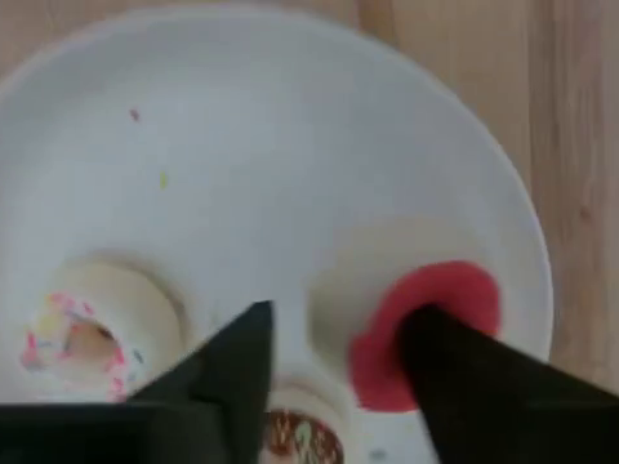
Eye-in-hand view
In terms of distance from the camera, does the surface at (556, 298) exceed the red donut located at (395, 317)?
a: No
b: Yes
b
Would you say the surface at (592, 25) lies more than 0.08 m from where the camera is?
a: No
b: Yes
b
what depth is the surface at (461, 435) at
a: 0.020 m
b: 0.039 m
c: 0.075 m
c
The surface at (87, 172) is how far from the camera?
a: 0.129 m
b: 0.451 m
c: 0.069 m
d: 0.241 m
a
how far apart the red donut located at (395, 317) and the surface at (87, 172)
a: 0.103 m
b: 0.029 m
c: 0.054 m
a
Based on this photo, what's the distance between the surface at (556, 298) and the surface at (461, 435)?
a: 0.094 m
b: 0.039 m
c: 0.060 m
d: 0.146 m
a
